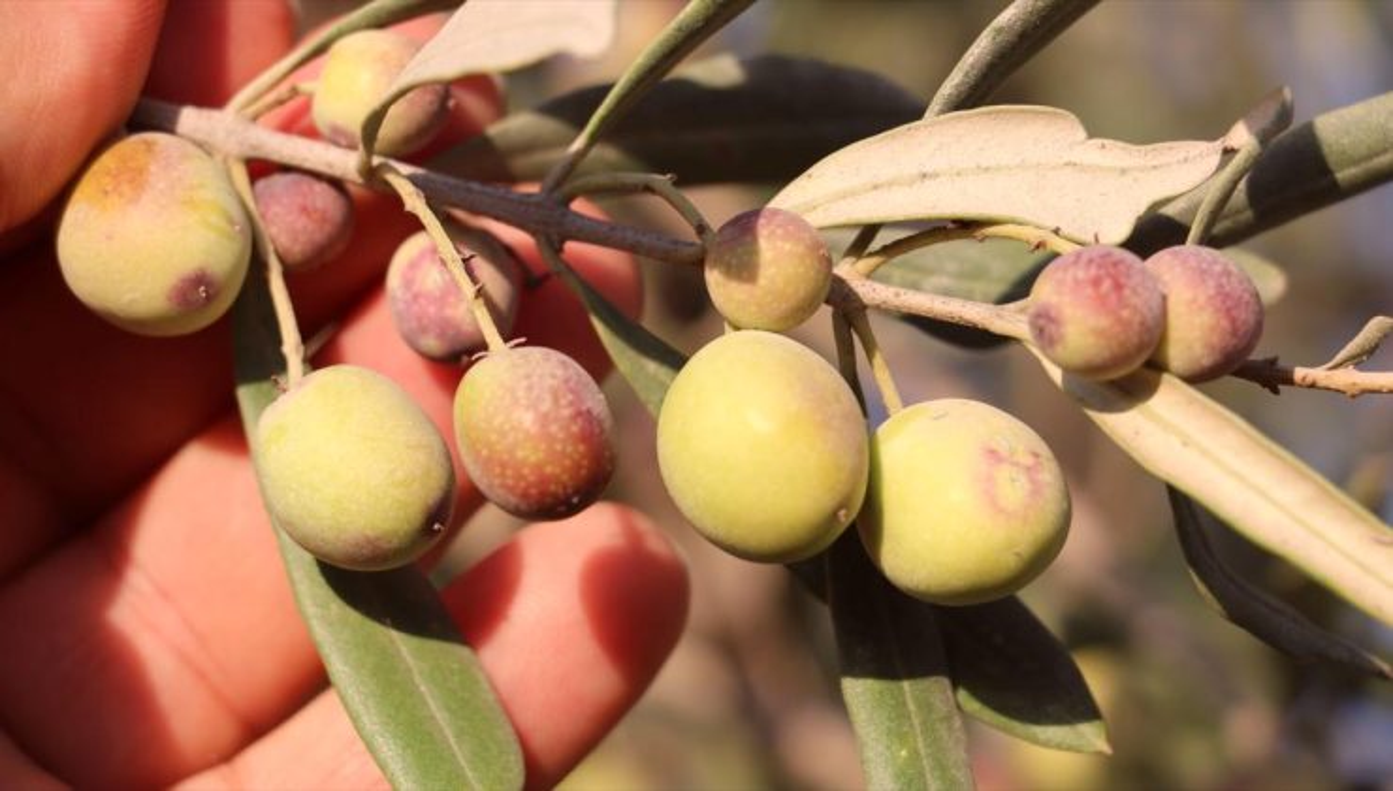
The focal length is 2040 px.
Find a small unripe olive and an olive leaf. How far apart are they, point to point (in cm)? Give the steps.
Small unripe olive: pixel (763, 447), depth ≈ 14.4 cm
Olive leaf: pixel (699, 123), depth ≈ 19.9 cm
Gap across the image ≈ 3.0 cm
Depth gap = 19.9 - 14.4 = 5.5 cm
Distance = √(gap across the image² + depth gap²) = √(3.0² + 5.5²) = 6.3 cm
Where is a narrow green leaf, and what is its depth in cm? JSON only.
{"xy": [384, 631], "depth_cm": 17.6}
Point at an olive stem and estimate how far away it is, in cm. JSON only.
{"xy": [554, 213], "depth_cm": 17.2}
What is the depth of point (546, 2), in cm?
14.6
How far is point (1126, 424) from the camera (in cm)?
14.7
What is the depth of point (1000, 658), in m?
0.171
